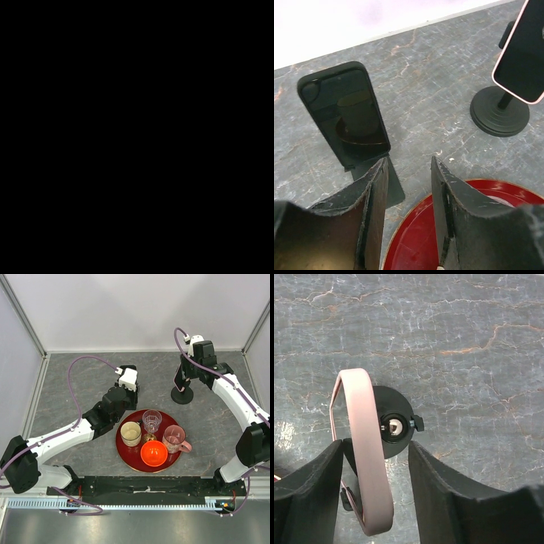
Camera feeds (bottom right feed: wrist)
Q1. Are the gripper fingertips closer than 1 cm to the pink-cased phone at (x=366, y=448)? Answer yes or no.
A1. No

